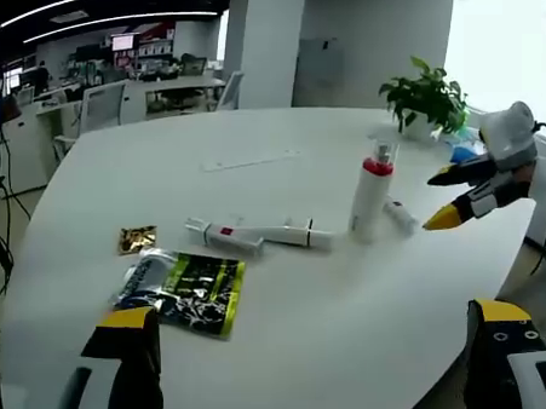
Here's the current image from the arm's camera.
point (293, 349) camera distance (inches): 9.4
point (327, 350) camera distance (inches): 9.3
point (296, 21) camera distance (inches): 99.5
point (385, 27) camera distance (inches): 87.6
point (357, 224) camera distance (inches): 14.9
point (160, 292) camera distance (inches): 11.2
